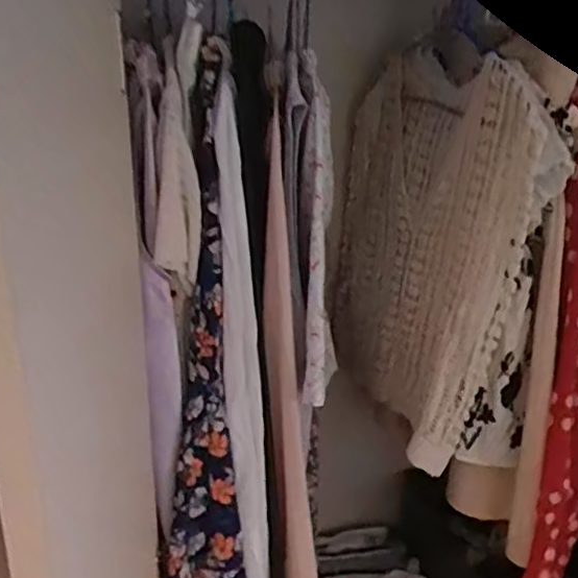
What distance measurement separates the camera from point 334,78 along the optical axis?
1.125 metres

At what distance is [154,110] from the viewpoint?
71.0cm

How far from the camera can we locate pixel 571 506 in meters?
0.882

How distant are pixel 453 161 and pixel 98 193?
0.543 meters

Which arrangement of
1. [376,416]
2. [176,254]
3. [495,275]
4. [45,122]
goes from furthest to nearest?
[376,416] → [495,275] → [176,254] → [45,122]

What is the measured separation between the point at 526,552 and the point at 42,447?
2.449ft

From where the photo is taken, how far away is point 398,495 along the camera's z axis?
4.435ft

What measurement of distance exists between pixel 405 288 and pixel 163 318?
0.411m

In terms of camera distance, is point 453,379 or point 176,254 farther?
point 453,379

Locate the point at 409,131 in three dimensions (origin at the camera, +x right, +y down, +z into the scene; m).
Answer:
(0.183, -0.238, 1.017)

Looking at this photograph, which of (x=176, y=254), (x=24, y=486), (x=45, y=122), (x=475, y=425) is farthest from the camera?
(x=475, y=425)

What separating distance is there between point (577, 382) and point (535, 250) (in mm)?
174

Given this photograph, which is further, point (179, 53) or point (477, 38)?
point (477, 38)

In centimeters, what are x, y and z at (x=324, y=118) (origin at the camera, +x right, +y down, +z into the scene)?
(4.0, -18.9, 74.8)

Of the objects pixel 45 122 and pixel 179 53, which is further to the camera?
pixel 179 53

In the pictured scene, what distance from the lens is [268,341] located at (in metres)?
0.758

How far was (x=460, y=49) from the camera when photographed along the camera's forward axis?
0.951 metres

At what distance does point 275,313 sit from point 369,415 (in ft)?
1.899

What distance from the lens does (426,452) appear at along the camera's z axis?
0.884 m

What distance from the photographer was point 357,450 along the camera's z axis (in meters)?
1.295

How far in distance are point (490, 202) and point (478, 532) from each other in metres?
0.722

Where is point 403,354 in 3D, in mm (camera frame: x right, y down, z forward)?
(171, 98, 1003)

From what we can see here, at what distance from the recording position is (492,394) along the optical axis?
2.899 ft
